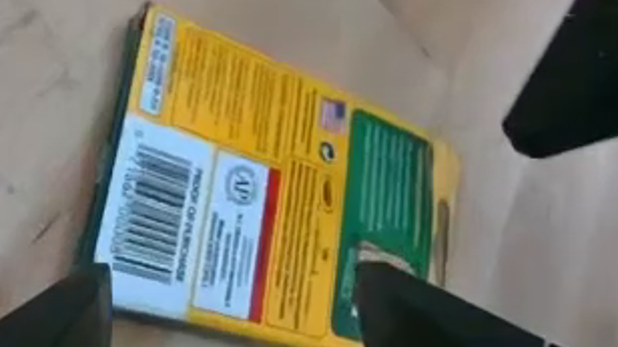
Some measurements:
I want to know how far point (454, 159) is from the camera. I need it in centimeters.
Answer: about 21.2 centimeters
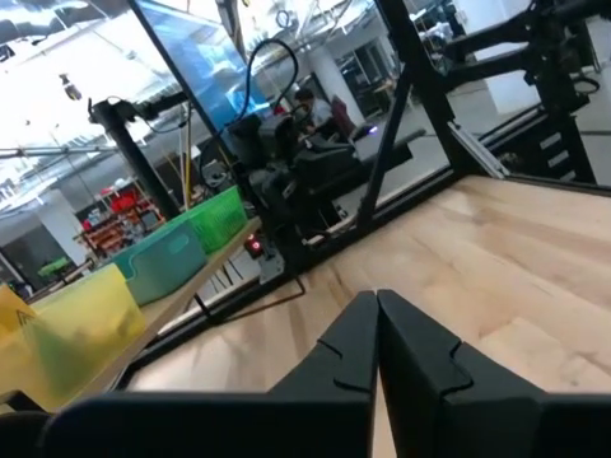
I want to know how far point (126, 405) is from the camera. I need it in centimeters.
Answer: about 3.5 centimeters
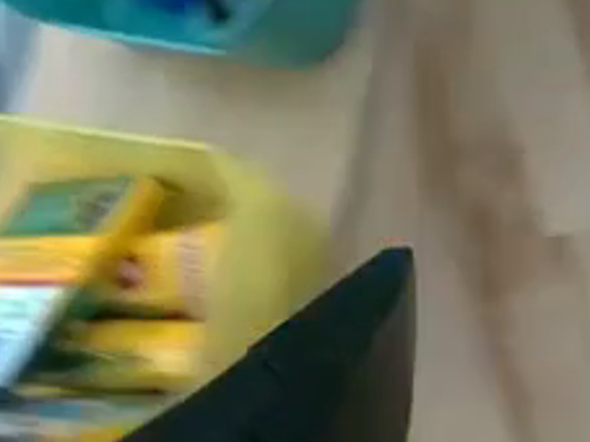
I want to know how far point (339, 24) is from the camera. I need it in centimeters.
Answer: about 32.6 centimeters
